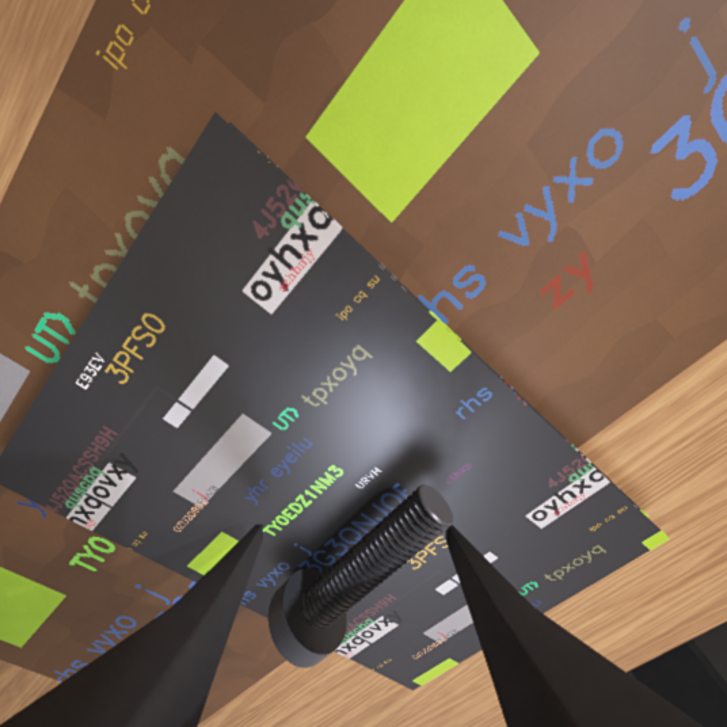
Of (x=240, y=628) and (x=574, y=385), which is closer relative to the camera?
(x=574, y=385)

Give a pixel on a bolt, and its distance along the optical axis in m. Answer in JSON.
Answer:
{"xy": [351, 579], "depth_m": 0.126}

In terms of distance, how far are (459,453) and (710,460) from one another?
0.12 meters

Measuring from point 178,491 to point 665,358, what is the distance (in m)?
0.19

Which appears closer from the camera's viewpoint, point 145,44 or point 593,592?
point 145,44

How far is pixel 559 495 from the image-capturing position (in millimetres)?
140

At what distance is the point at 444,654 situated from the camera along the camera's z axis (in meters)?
0.18

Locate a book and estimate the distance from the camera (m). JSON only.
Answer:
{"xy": [304, 421], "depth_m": 0.123}

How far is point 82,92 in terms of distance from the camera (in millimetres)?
94

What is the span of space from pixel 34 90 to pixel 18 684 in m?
0.31

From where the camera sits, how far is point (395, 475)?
0.13m

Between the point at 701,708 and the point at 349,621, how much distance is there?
55.98 inches

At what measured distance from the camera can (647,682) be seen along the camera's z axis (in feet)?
3.45

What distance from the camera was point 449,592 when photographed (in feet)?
0.53

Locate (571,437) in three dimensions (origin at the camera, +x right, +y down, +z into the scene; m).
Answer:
(0.084, 0.030, 0.144)

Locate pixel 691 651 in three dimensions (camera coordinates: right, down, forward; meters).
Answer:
(0.929, 0.820, 1.022)

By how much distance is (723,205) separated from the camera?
0.11 m

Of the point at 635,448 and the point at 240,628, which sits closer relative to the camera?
the point at 635,448

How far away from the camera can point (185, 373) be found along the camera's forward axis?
0.12 m
